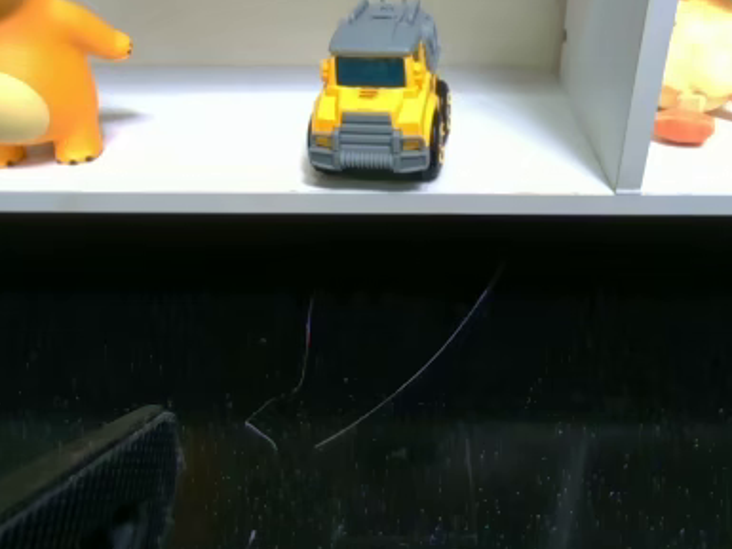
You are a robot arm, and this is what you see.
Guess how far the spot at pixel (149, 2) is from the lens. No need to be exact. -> approximately 45cm
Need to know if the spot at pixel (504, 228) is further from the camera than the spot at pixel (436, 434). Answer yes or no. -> yes
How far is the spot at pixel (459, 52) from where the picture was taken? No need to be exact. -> approximately 44cm
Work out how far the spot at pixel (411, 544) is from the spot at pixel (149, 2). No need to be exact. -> approximately 40cm
